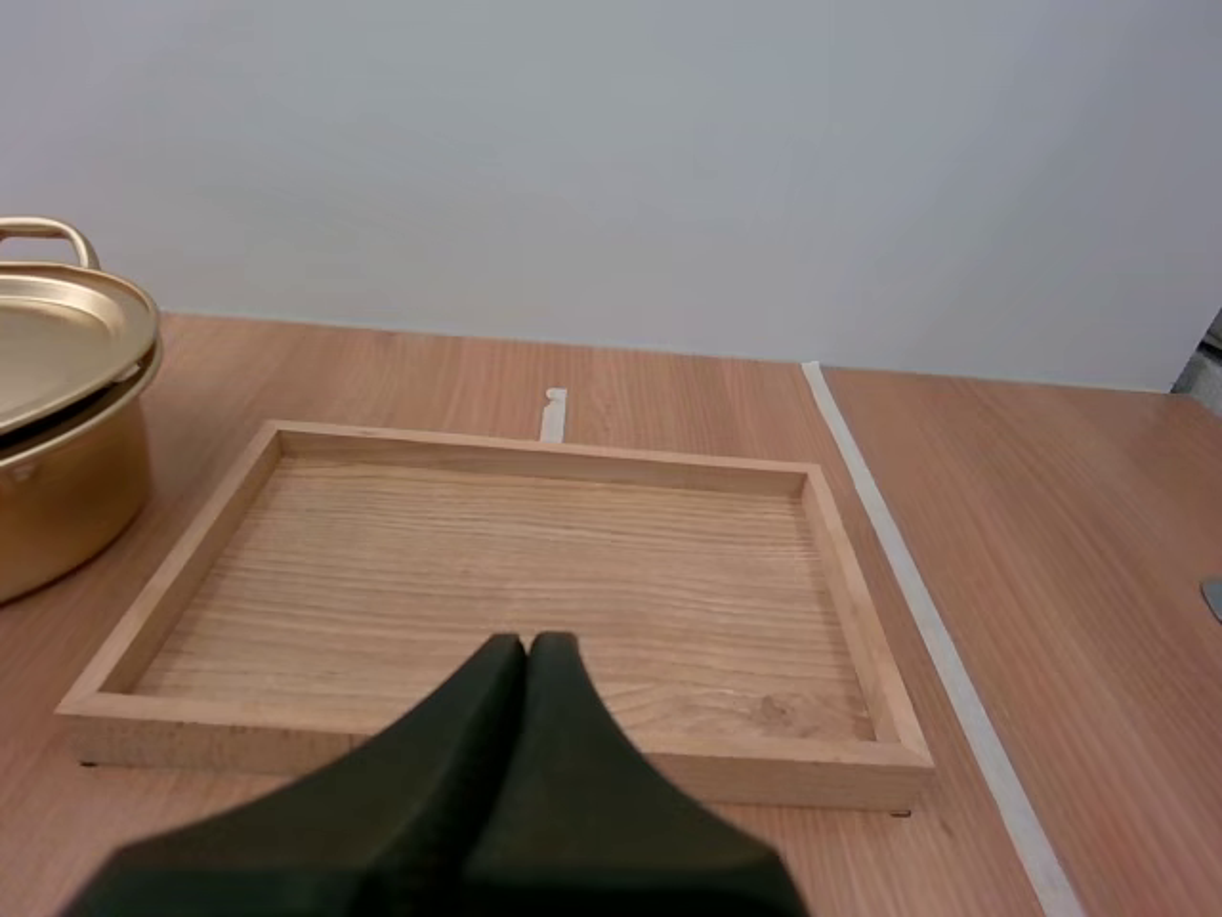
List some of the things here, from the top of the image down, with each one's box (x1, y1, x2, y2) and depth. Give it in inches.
- gold pot lid: [0, 218, 158, 434]; 11.6 in
- gold metal pot: [0, 218, 162, 602]; 11.3 in
- wooden tray: [59, 422, 932, 810]; 11.5 in

